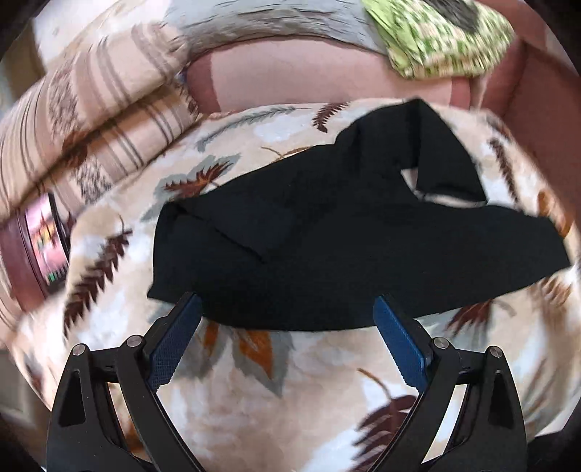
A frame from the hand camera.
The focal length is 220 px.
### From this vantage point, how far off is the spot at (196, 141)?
About 38.5 cm.

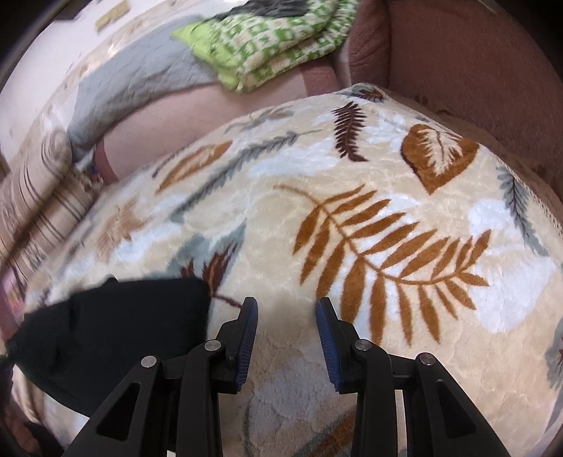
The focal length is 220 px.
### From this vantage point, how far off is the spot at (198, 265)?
About 18.3 cm.

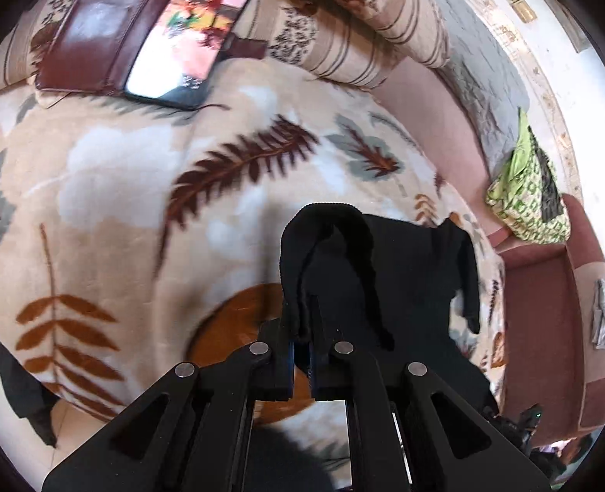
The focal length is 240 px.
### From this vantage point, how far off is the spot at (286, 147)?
About 22.4 cm.

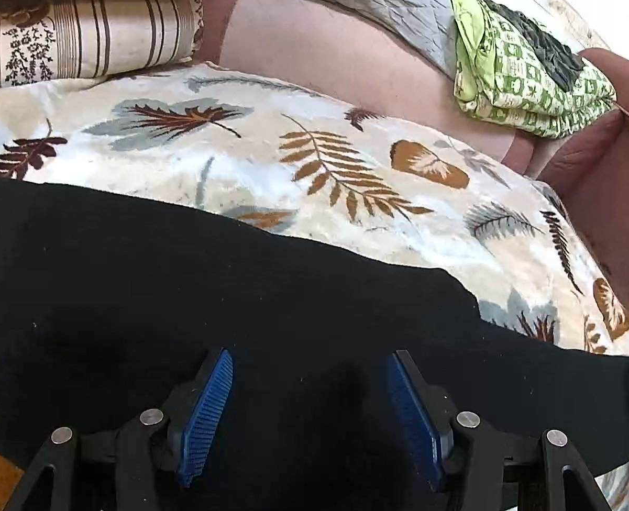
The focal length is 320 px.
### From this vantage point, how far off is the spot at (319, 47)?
About 50.2 cm.

